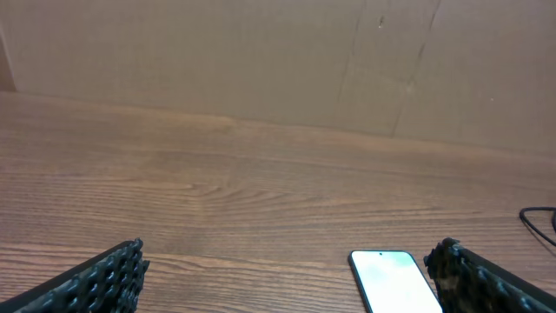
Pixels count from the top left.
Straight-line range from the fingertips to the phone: twenty-four centimetres.
